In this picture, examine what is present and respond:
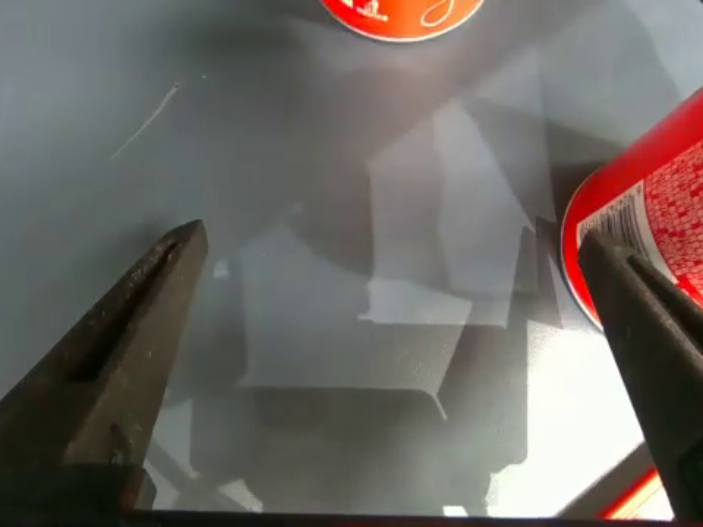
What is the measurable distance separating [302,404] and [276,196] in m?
0.07

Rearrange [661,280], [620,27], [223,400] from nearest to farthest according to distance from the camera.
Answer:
[661,280]
[223,400]
[620,27]

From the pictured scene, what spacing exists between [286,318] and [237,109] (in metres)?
0.07

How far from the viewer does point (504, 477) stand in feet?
0.45

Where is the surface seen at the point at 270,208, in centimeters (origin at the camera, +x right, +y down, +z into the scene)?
(-2.6, -1.8, 15.7)

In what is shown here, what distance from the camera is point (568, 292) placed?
151 millimetres

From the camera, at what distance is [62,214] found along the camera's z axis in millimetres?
158

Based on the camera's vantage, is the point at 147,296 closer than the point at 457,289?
Yes

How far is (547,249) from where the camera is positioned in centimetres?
15.4

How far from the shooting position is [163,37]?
175 mm

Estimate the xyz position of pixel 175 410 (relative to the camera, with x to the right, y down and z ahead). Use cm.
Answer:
(-5.2, 4.4, 14.1)

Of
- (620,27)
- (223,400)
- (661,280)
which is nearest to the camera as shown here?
(661,280)

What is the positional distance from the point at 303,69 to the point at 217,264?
76 mm

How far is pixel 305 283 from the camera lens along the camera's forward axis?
0.495ft

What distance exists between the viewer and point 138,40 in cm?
17.4

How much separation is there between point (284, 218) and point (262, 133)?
32 mm

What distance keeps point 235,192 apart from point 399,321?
0.07 m

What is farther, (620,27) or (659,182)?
(620,27)

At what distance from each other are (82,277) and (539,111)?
163mm

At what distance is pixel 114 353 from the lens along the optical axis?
87mm

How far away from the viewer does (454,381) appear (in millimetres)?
143

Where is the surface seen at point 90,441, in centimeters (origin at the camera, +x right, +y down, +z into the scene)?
(-4.1, 2.8, 7.5)

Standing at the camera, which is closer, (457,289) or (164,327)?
(164,327)
